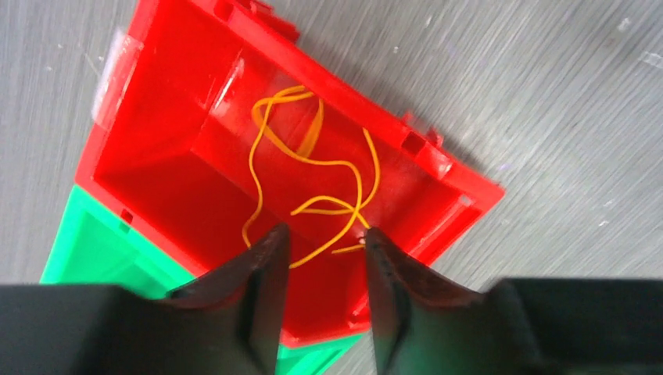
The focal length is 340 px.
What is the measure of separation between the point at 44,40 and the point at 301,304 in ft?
0.864

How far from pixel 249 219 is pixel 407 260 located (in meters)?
0.139

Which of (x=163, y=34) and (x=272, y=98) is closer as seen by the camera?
(x=163, y=34)

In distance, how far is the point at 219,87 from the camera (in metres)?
0.215

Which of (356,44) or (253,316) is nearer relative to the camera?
(253,316)

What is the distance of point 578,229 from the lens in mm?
194

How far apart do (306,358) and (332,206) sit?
0.325 ft

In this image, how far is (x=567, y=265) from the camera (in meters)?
0.201

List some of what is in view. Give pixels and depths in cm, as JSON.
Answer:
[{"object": "red bin", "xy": [156, 141], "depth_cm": 19.4}]

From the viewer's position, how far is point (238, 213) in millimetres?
215

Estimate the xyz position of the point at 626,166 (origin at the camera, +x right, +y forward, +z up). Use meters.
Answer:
(0.158, 0.178, 0.012)

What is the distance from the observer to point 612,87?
16.9 centimetres

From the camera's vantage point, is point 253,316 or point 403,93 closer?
point 253,316

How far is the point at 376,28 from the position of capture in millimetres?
188

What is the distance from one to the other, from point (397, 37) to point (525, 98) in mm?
76

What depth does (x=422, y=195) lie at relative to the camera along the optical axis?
20.5cm

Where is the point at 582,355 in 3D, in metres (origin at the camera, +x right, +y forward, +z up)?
(0.023, 0.030, -0.015)

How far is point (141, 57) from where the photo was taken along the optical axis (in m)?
0.143
